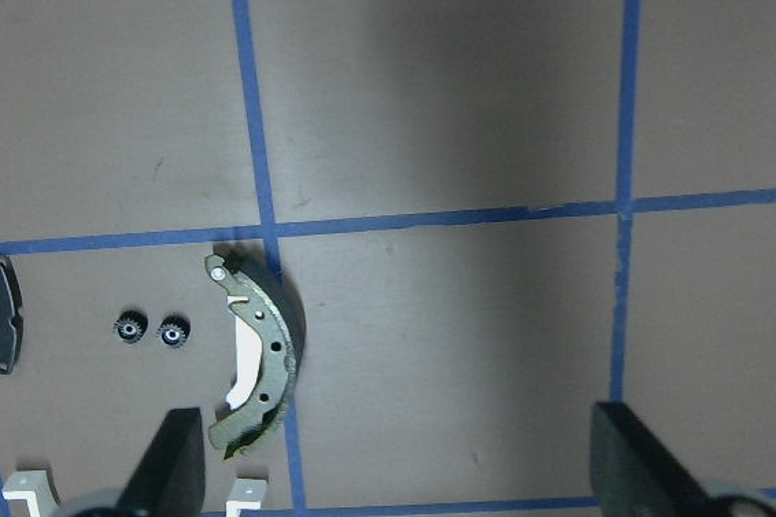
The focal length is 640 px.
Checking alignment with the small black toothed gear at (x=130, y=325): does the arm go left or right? Left, that's it.
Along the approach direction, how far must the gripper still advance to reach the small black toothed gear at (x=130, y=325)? 11.3 inches more.
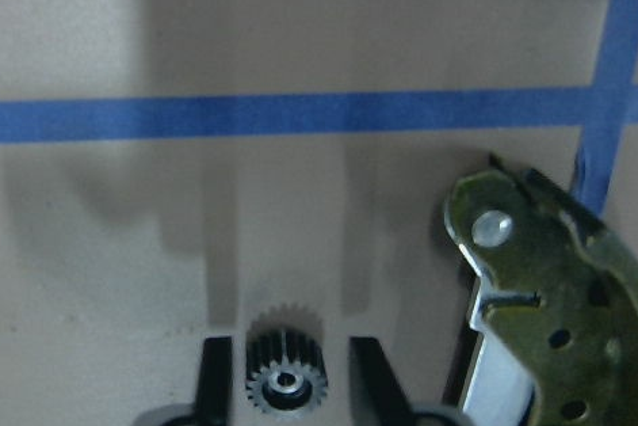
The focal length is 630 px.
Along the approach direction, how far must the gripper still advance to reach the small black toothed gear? 0.3 inches more.
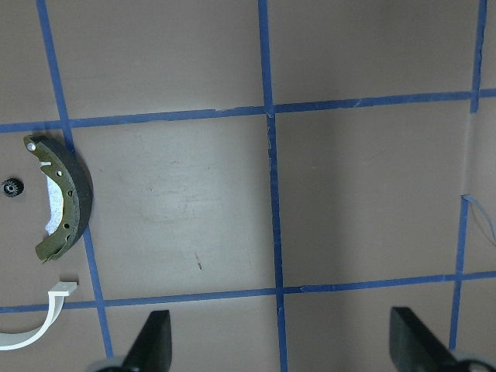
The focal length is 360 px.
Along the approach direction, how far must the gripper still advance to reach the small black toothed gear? 10.7 inches more.
